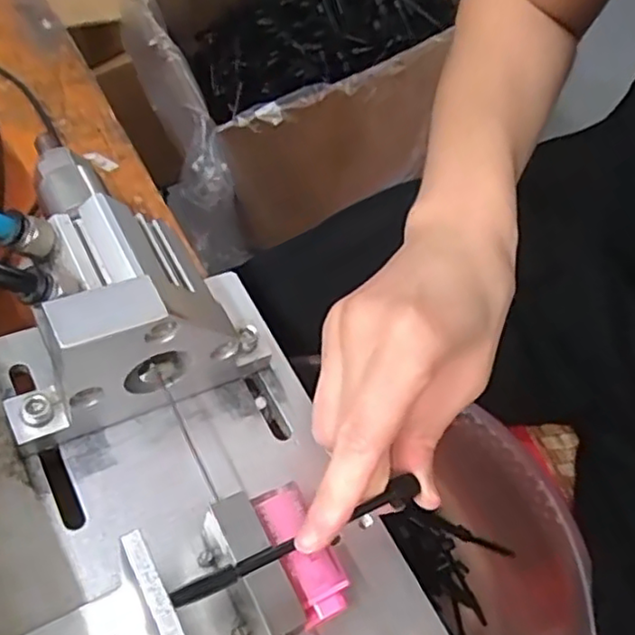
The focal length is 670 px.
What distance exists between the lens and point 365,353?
9.16 inches

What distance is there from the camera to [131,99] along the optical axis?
104.9cm

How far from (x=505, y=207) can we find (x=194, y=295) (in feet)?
0.449

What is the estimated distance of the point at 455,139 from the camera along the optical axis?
1.050ft

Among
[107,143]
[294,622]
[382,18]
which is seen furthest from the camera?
[382,18]

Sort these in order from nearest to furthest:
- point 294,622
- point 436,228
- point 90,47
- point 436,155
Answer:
1. point 294,622
2. point 436,228
3. point 436,155
4. point 90,47

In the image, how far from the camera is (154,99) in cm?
89.2

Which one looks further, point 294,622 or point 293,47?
point 293,47

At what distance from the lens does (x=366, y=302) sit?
0.239 m

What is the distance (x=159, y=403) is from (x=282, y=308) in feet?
0.816

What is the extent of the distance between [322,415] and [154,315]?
7.3cm

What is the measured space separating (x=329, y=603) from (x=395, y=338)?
95 mm

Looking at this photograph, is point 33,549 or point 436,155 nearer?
point 33,549

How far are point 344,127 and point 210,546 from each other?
2.113ft

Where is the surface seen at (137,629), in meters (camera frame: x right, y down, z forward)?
(-0.061, 0.106, 0.227)

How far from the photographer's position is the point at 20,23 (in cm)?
43.5

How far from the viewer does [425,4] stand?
89.8 cm

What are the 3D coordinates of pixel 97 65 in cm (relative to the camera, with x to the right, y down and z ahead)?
(-32.8, -37.5, 99.6)

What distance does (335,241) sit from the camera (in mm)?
527

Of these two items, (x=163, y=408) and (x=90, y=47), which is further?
(x=90, y=47)

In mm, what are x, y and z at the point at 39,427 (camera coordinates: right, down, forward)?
(-105, 42, 252)

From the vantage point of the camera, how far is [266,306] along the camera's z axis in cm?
52.4

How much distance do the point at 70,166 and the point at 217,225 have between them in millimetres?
530
